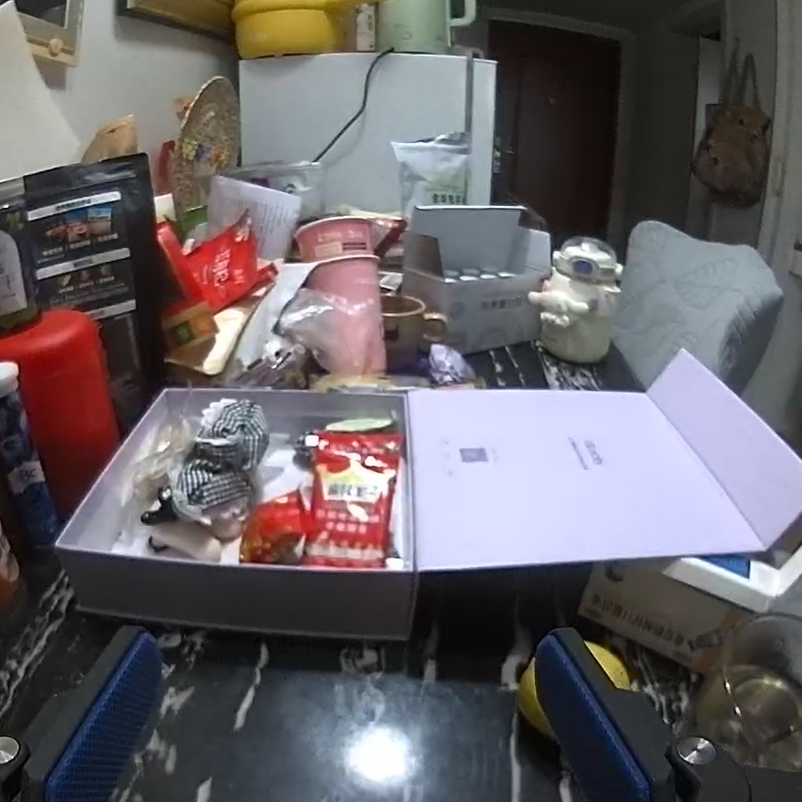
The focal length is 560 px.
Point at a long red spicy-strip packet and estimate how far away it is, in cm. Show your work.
Pixel: (357, 467)
Opposite edges: (313, 495), (392, 502)
Apparent size = √((392 − 313)² + (502 − 495)²) = 79 px
Physical size ≈ 5.2 cm
Distance from the camera = focal length × physical size / apparent size = 560 × 5.2 / 79 = 36.9 cm
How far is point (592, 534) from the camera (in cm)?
30.6
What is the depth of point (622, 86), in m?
2.690
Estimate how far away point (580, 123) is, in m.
2.993
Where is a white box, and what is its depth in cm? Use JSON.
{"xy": [676, 606], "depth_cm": 29.2}
